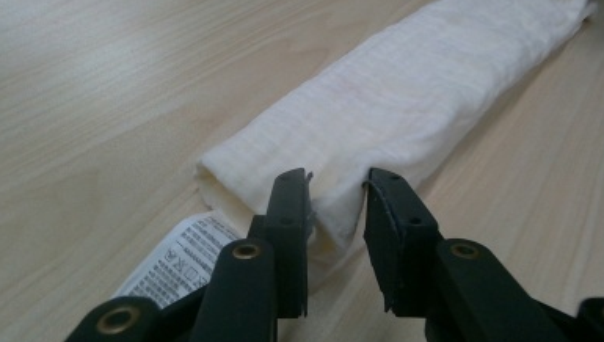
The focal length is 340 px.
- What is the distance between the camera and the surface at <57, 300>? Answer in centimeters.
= 11.2
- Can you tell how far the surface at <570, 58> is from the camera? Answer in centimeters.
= 22.0
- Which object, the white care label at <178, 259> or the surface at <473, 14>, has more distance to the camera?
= surface at <473, 14>
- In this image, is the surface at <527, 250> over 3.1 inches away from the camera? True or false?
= True.
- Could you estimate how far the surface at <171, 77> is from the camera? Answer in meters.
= 0.173
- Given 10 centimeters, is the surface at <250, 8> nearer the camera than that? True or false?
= False.
